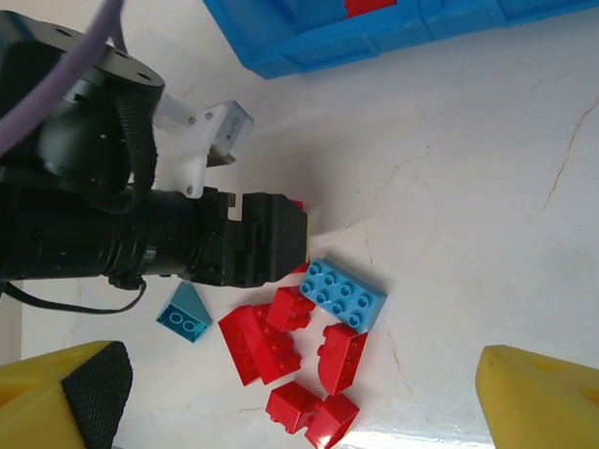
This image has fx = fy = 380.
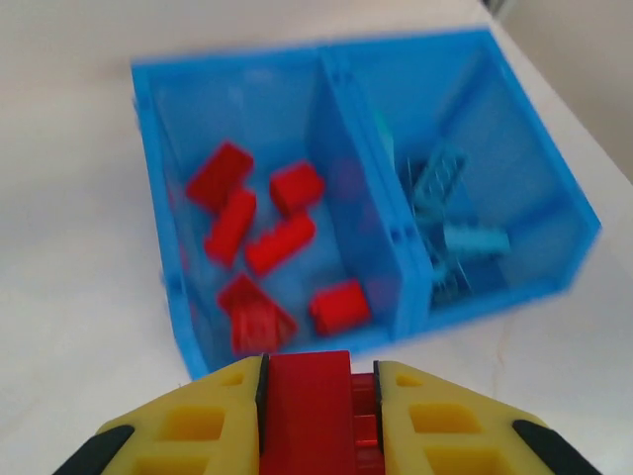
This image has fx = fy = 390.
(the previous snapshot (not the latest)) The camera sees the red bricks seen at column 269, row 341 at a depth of 0.318m.
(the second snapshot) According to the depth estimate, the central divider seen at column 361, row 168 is 0.277m from the camera.
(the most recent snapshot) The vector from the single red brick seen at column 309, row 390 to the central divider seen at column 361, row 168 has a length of 0.219m.
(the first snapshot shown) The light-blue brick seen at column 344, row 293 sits 0.290m from the camera.
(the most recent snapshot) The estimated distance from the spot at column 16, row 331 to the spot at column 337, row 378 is 0.334m.
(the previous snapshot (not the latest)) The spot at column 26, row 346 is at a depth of 0.635m.
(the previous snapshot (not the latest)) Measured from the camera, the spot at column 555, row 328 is 0.231m away.
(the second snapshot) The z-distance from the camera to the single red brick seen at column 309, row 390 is 0.076m.
